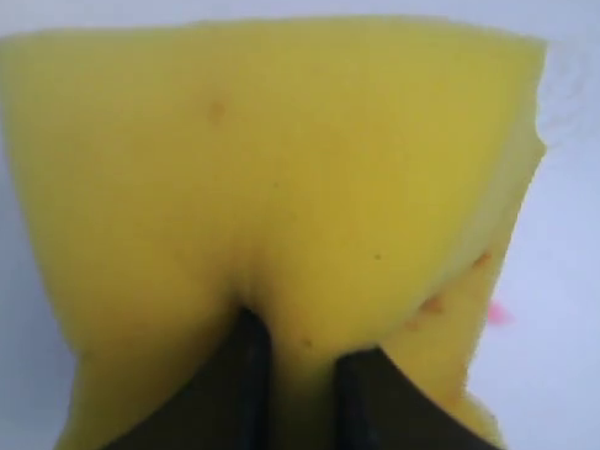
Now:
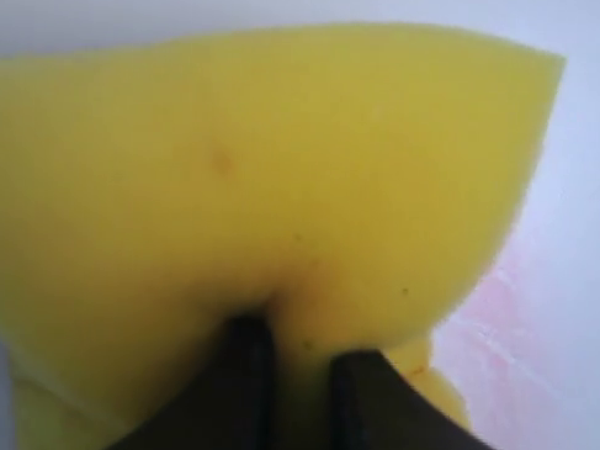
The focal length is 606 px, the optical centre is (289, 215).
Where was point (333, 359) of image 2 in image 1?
on the gripper
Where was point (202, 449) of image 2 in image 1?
on the gripper
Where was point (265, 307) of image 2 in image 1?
moved
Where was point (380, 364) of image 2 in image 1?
on the gripper
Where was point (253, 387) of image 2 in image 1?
on the gripper
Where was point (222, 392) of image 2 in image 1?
on the gripper
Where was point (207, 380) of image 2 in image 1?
on the gripper
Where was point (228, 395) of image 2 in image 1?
on the gripper
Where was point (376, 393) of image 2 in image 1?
on the gripper
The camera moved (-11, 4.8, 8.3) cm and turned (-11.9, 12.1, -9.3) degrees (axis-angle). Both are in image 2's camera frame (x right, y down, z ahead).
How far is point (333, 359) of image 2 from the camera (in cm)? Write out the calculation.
Same point in image 1: it moves with the camera, so can't triangulate
Depth by eye ≈ 9.8 cm
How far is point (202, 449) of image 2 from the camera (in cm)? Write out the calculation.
Same point in image 1: it moves with the camera, so can't triangulate
Depth by eye ≈ 6.8 cm
